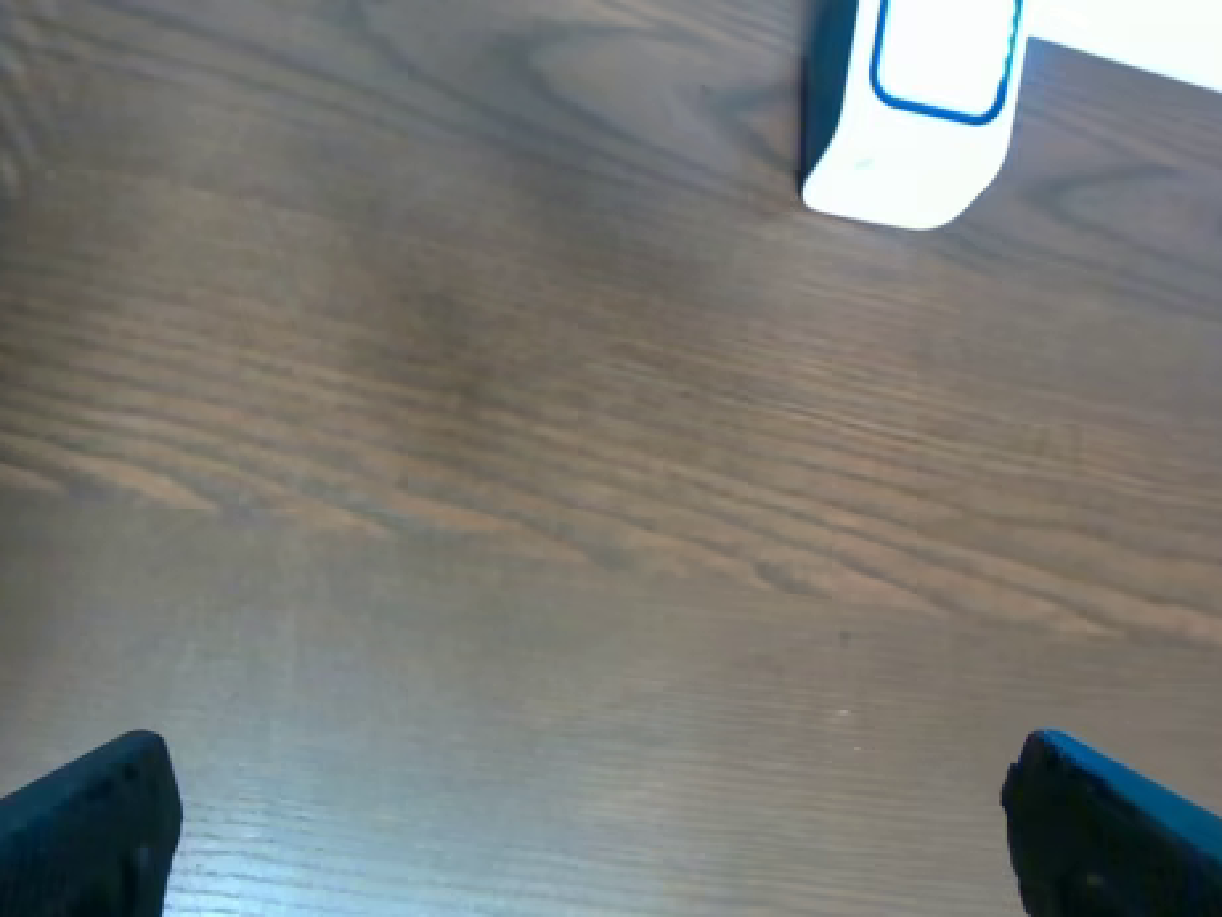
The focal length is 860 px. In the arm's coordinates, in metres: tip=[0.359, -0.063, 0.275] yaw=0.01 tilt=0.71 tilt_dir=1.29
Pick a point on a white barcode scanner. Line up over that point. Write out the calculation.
White barcode scanner: pixel (915, 62)
Going straight down, the gripper lands at: (416, 699)
Error right in the picture ≈ 0.209 m
Error up in the picture ≈ 0.291 m
Picture right, in the arm's axes = (cos(yaw), sin(yaw)) = (cos(0.01), sin(0.01)) = (1.000, 0.010)
Picture up, in the arm's axes = (-sin(yaw), cos(yaw)) = (-0.010, 1.000)
Move = error right × picture right + error up × picture up = 0.209 × (1.000, 0.010) + 0.291 × (-0.010, 1.000) = (0.206, 0.293) m
Target = tip + move = (0.359, -0.063) + (0.206, 0.293) = (0.565, 0.230) m
Distance to move = √(0.206² + 0.293²) = 0.358 m
Lined up before moving (within 0.02 m)? 0.358 ≥ 0.02, so no
